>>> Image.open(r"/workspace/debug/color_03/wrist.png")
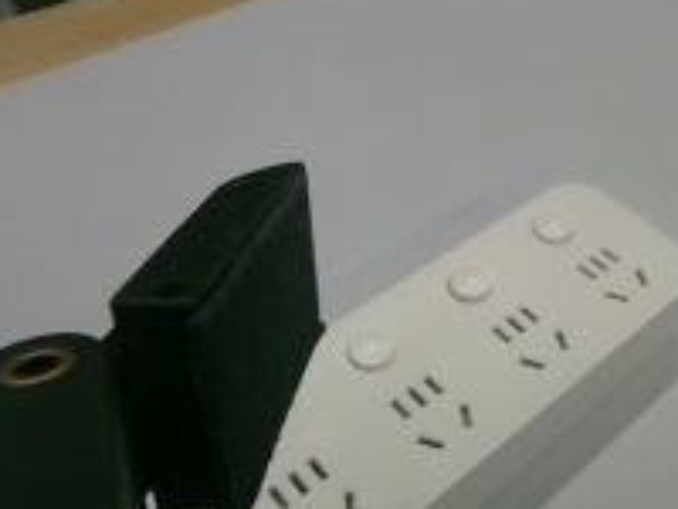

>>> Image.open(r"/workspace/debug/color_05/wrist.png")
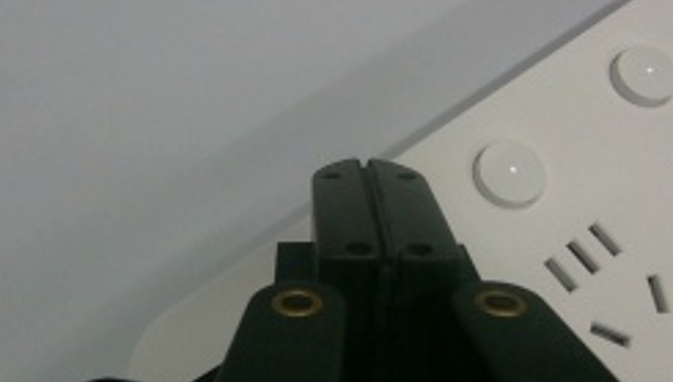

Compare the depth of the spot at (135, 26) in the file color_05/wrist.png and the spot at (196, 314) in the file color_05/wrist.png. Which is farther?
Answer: the spot at (135, 26) in the file color_05/wrist.png
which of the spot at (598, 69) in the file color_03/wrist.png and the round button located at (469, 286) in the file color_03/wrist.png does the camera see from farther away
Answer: the spot at (598, 69) in the file color_03/wrist.png
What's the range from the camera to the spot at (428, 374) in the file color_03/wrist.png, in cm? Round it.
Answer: approximately 23 centimeters
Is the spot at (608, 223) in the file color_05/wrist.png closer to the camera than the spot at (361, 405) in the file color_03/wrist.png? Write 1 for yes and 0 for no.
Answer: 1
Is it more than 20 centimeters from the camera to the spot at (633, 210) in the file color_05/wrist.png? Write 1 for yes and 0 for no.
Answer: 0
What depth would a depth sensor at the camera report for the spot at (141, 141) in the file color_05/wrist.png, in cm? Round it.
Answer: approximately 16 centimeters
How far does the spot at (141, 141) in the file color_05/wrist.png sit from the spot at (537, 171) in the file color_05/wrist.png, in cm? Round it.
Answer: approximately 10 centimeters
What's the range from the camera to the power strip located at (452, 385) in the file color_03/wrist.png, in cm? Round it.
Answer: approximately 22 centimeters
